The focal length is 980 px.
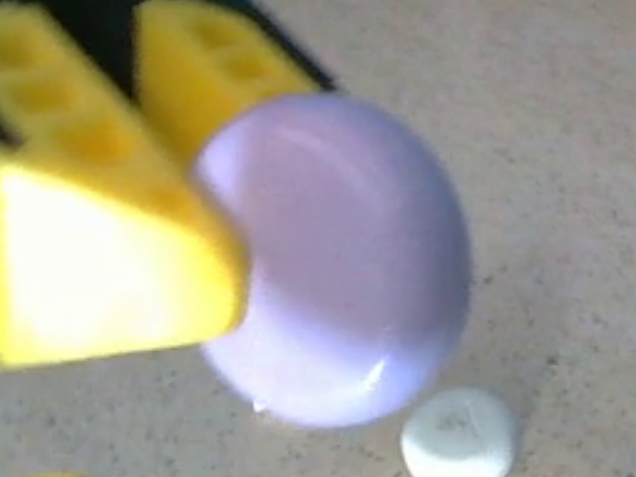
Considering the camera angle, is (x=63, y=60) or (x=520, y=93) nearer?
(x=63, y=60)

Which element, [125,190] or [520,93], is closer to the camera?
[125,190]

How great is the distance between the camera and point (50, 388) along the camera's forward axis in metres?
0.498

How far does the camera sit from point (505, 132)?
1.971ft

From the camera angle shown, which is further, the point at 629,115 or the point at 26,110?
the point at 629,115

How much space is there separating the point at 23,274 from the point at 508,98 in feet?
1.729

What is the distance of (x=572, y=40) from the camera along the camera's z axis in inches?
26.55

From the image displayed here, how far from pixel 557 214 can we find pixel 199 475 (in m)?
0.236

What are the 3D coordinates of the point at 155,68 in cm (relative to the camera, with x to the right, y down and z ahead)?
(-2.9, -3.1, 18.0)

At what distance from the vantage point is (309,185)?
0.446ft

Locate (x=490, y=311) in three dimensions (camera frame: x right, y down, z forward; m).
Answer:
(0.087, 0.036, 0.487)

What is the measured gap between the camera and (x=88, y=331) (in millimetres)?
146

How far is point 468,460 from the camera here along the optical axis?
1.305 feet

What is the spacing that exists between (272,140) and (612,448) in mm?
321

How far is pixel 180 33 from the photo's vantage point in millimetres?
176

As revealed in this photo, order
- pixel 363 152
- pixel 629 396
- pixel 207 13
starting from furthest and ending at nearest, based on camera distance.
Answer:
pixel 629 396 > pixel 207 13 > pixel 363 152

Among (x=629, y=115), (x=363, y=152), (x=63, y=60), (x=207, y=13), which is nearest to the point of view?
(x=363, y=152)

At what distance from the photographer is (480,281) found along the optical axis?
504mm

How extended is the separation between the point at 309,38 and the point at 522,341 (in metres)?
0.354

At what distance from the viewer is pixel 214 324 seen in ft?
0.464

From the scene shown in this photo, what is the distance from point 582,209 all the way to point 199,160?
1.377 ft

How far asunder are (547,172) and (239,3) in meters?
0.403

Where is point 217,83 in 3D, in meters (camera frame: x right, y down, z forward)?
(-0.017, -0.027, 0.169)
